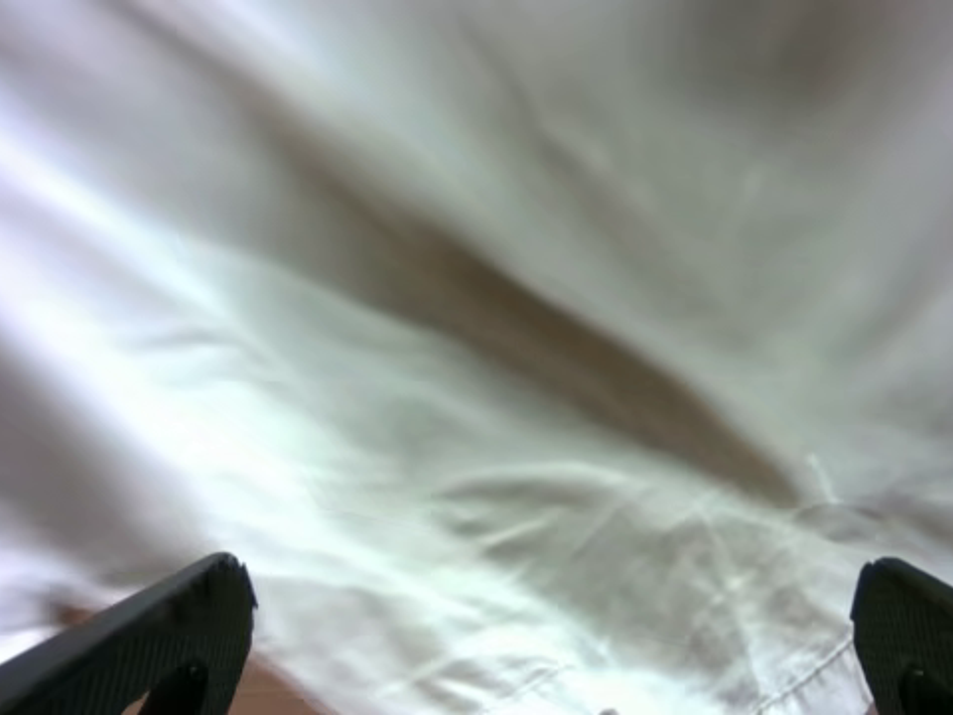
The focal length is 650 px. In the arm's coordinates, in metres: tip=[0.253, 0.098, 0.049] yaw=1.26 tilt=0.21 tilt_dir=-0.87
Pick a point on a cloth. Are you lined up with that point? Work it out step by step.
Cloth: pixel (564, 316)
Where the gripper would land: (581, 371)
Offset right in the image ≈ -0.003 m
Offset up in the image ≈ 0.014 m
Image right, in the arm's axes = (cos(yaw), sin(yaw)) = (cos(1.26), sin(1.26)) = (0.306, 0.952)
Image up, in the arm's axes = (-sin(yaw), cos(yaw)) = (-0.952, 0.306)
Move = offset right * image right + offset up * image up = -0.003 * (0.306, 0.952) + 0.014 * (-0.952, 0.306) = (-0.014, 0.001) m
New position = tip + move = (0.253, 0.098) + (-0.014, 0.001) = (0.239, 0.099) m
Distance to move = sqrt((-0.014)^2 + 0.001^2) = 0.014 m
Lined up (within 0.02 m)? 0.014 < 0.02, so yes
